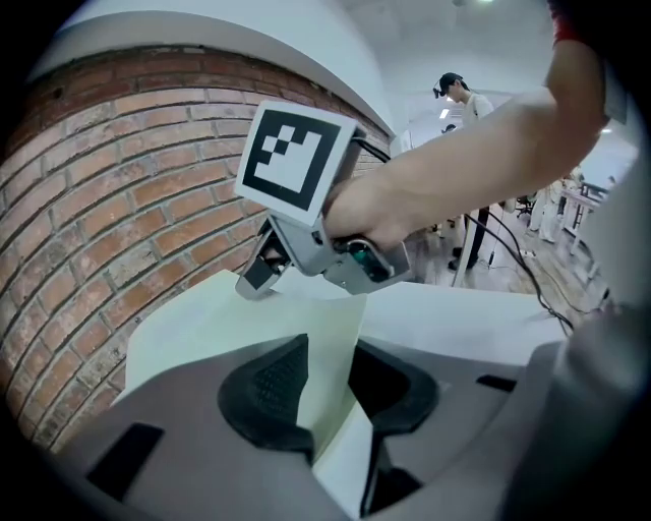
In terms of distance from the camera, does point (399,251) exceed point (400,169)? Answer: yes
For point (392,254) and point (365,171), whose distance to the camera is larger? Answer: point (365,171)
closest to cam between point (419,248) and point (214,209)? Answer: point (214,209)
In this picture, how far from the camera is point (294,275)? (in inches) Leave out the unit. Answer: 13.9
